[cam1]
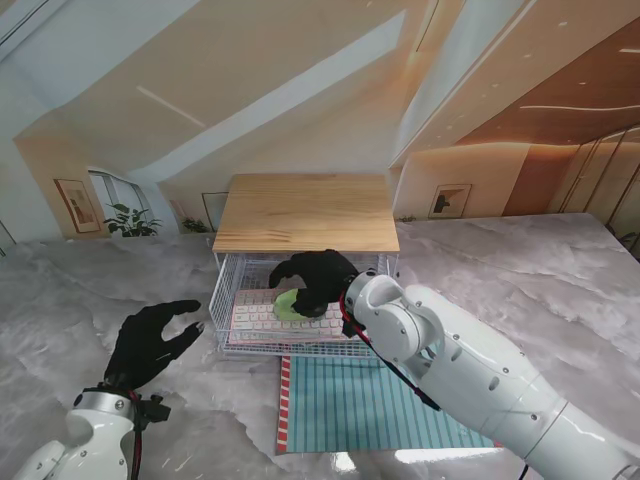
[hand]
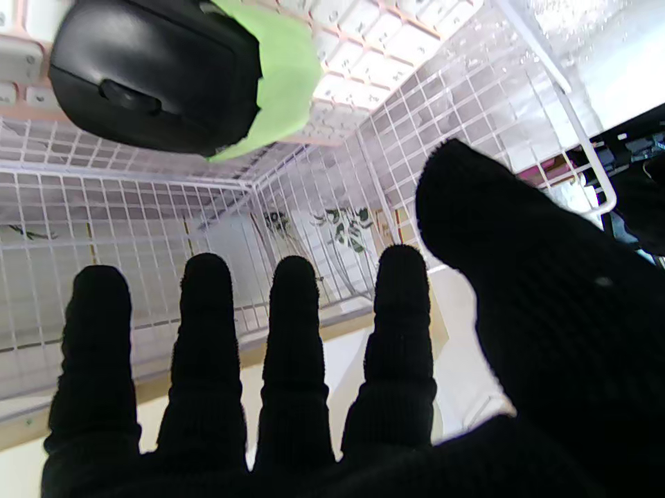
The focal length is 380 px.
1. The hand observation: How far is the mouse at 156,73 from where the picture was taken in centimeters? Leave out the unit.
11.9
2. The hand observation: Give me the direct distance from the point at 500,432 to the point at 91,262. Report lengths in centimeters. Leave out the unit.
41.8
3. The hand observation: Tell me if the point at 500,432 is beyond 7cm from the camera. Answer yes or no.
No.
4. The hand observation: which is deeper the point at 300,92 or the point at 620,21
point at 620,21
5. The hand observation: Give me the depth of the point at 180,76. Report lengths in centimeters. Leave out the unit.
12.2
